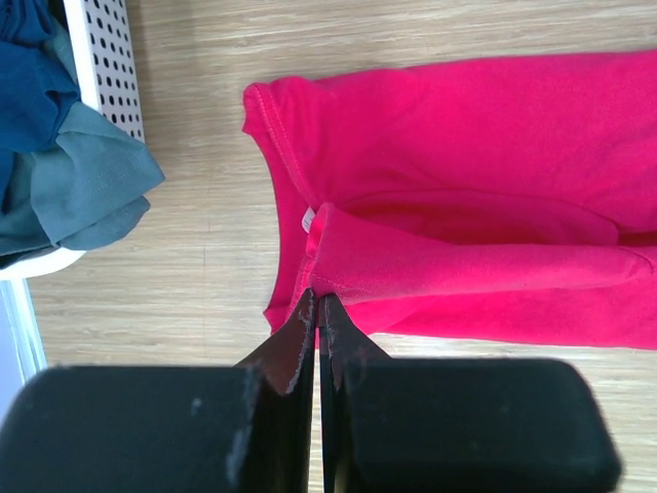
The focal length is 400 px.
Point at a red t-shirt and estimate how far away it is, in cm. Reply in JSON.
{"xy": [479, 192], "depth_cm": 29.0}
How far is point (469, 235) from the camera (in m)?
0.296
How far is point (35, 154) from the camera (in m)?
0.252
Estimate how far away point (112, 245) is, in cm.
35.0
